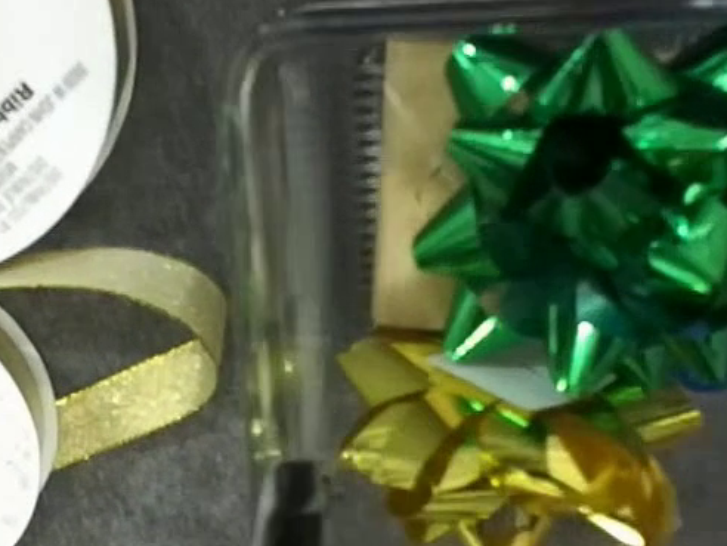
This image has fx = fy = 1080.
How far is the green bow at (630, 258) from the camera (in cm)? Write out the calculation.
Real span: about 5.8 cm
Edge pixels: (624, 35), (635, 387)
Span in the image = sqrt((635 - 624)^2 + (387 - 35)^2) = 352 px
Distance = focal length * real span / span in the image = 1080 * 5.8 / 352 = 17.8 cm
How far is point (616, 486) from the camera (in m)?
0.187
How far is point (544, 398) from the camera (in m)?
0.189
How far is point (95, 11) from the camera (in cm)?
20.9
